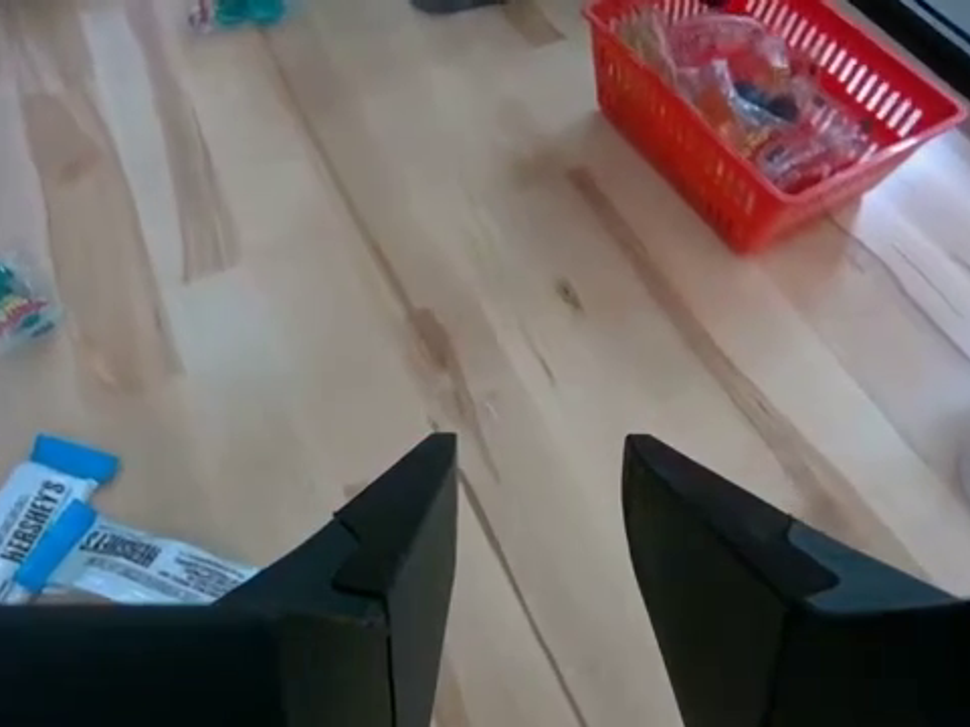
is the gripper right of the packet @ (67, 467)
Yes
L/R offset to the basket @ (754, 213) from the tips (centimetres)? Round it.
Right: 10 centimetres
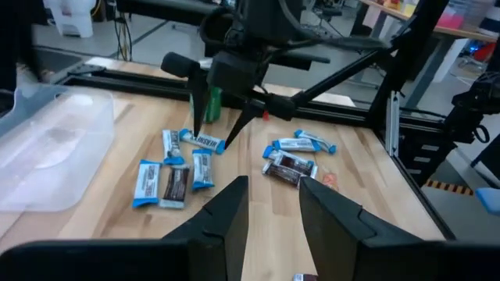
is the gripper right of the green can @ (211, 118)
Yes
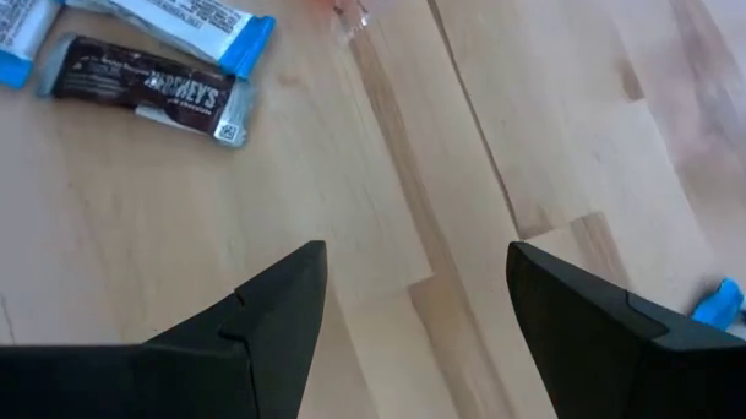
is the gripper right of the packet @ (104, 74)
Yes
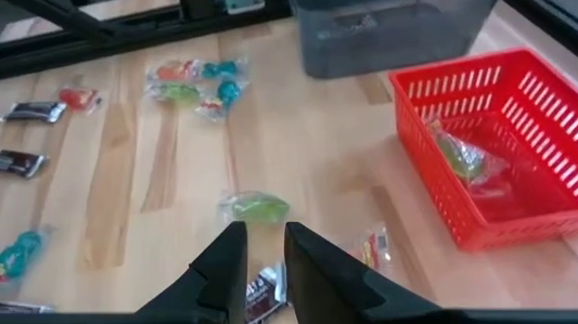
is the gripper right of the red basket @ (506, 104)
No
